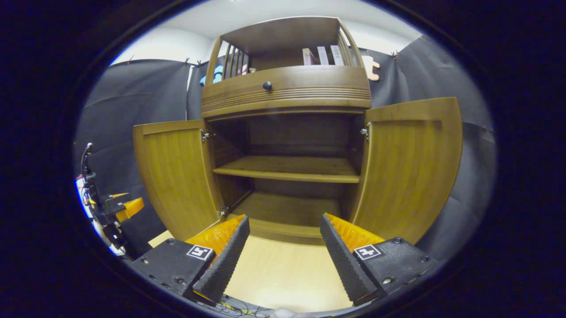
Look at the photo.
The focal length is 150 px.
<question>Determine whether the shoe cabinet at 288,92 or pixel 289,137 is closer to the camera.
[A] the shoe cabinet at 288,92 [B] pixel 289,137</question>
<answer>A</answer>
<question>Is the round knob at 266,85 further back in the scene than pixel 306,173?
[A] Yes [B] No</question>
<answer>B</answer>
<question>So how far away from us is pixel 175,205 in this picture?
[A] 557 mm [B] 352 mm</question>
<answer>B</answer>
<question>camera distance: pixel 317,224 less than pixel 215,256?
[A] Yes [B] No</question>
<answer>B</answer>
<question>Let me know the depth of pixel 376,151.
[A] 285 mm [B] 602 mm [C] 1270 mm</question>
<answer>A</answer>
